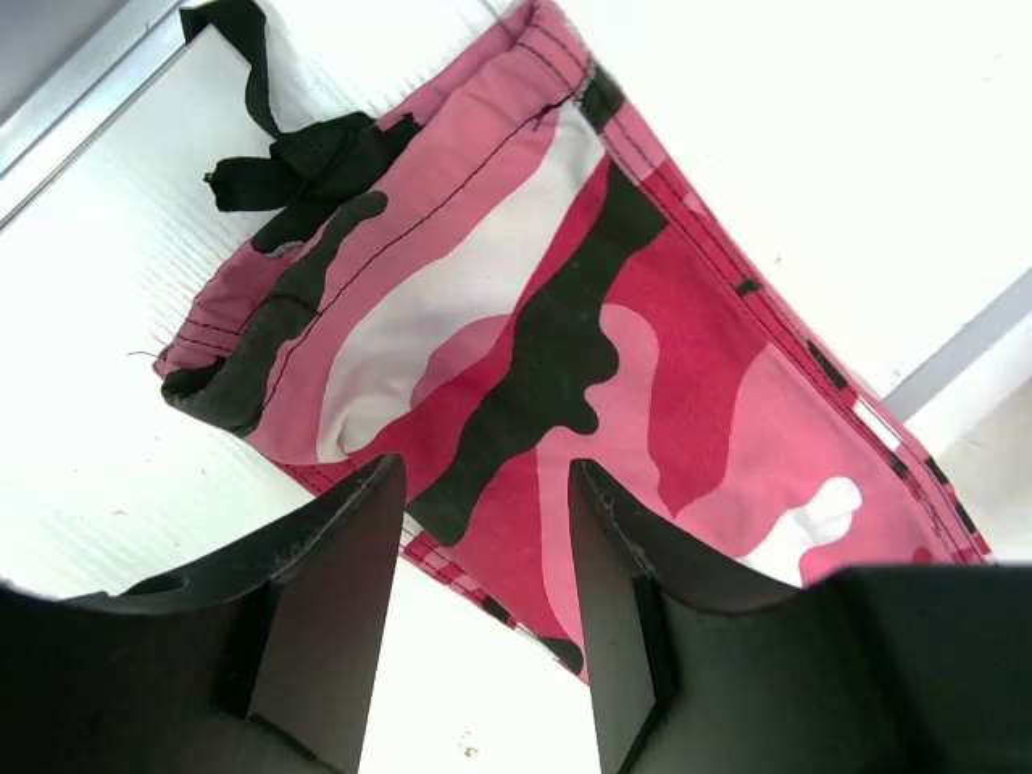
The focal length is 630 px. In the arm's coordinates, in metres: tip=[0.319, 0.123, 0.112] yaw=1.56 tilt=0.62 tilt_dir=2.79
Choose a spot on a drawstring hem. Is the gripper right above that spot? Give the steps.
Drawstring hem: at (432, 168)
Going straight down, the gripper lands at: (436, 370)
Offset right in the picture ~ 0.000 m
Offset up in the picture ~ 0.071 m
Picture right, in the arm's axes = (cos(yaw), sin(yaw)) = (cos(1.56), sin(1.56)) = (0.011, 1.000)
Picture up, in the arm's axes = (-sin(yaw), cos(yaw)) = (-1.000, 0.011)
Move = offset right * picture right + offset up * picture up = 0.000 * (0.011, 1.000) + 0.071 * (-1.000, 0.011) = (-0.071, 0.001) m
New position = tip + move = (0.319, 0.123) + (-0.071, 0.001) = (0.248, 0.124) m
Length of the move = sqrt((-0.071)**2 + 0.001**2) = 0.071 m
Lined up (within 0.02 m)? 0.071 >= 0.02, so no
